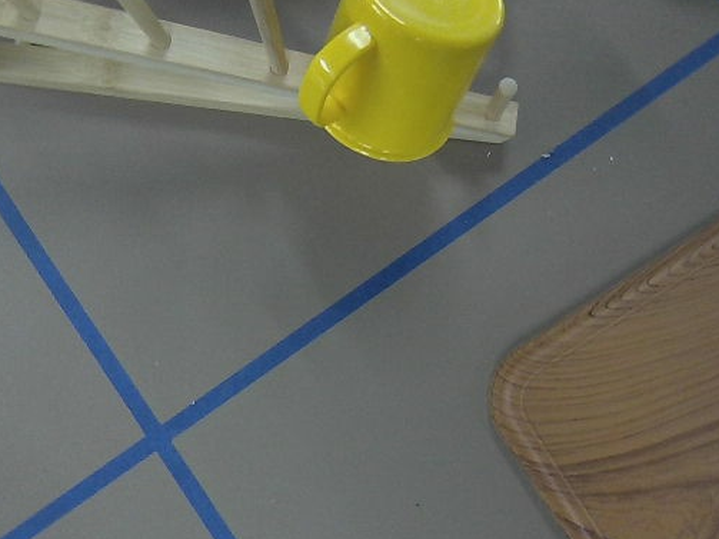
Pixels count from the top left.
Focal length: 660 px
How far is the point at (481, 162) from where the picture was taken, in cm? 37.5 cm
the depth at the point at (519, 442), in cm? 35.2 cm
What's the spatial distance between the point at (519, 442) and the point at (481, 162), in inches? 6.1 in
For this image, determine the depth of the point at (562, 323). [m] 0.359 m
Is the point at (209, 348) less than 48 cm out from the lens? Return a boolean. true
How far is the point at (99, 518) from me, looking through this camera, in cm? 35.3 cm
